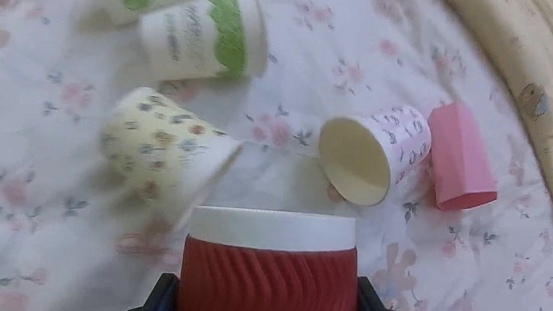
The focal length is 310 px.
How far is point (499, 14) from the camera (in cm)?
27.6
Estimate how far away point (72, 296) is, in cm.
17.3
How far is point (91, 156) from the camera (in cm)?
19.7
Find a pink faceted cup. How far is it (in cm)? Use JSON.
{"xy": [461, 156], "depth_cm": 23.7}
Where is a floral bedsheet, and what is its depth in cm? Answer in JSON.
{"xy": [60, 231], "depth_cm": 18.4}
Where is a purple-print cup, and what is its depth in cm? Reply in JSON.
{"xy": [378, 153], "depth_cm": 19.1}
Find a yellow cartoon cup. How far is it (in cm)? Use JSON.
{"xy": [166, 148], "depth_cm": 15.6}
